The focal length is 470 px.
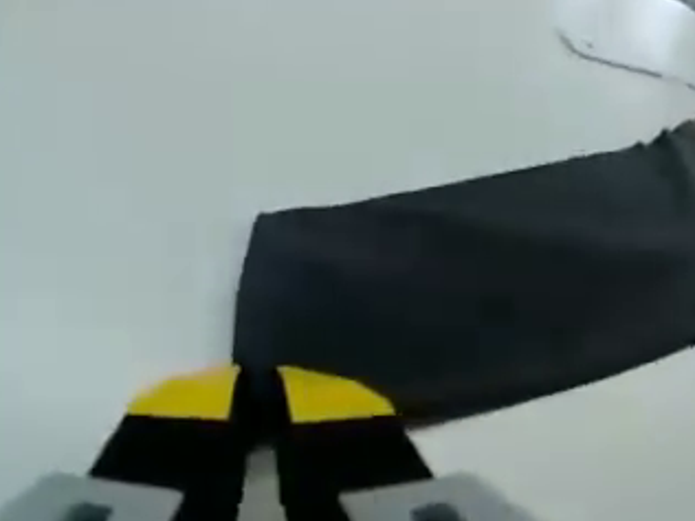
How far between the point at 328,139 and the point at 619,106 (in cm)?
26.3

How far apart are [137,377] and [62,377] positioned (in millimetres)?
26

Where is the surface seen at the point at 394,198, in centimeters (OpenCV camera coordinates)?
(2.1, -2.7, 20.4)

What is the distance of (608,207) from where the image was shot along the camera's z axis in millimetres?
225

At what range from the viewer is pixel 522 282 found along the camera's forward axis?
18.1 centimetres

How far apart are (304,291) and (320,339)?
0.02m

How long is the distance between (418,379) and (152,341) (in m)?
0.09

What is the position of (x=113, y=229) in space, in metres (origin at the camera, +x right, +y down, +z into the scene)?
(-0.095, -0.011, 0.173)

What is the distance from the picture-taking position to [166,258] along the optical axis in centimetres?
16.9

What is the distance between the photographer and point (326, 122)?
0.24 metres

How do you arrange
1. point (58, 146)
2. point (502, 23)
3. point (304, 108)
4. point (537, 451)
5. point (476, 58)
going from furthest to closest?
point (502, 23), point (476, 58), point (304, 108), point (58, 146), point (537, 451)

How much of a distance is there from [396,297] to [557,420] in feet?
0.25

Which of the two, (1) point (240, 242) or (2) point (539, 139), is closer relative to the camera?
(1) point (240, 242)

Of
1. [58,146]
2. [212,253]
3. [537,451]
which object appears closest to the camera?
[537,451]

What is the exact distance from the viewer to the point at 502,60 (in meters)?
0.34

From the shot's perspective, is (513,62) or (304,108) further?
(513,62)

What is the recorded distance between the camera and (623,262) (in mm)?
199

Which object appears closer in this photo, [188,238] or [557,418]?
[557,418]

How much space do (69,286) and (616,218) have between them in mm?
259

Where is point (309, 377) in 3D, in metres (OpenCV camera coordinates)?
(-0.009, 0.030, 0.117)

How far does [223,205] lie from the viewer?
7.55 inches

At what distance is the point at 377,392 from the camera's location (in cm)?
14.1

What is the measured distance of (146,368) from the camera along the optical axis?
0.457 feet
